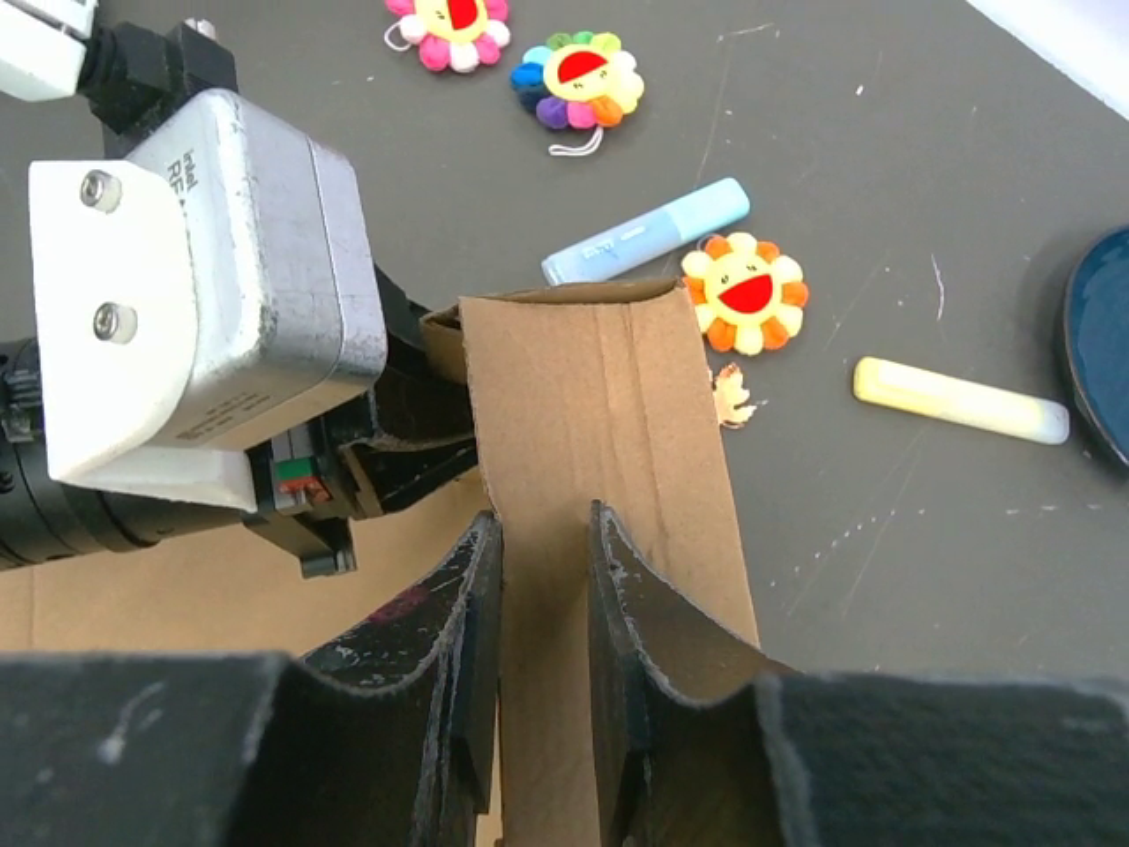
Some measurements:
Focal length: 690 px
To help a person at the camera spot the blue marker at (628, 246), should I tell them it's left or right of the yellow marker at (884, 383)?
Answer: Left
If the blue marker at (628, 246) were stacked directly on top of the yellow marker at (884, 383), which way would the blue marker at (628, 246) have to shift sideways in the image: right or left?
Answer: Right
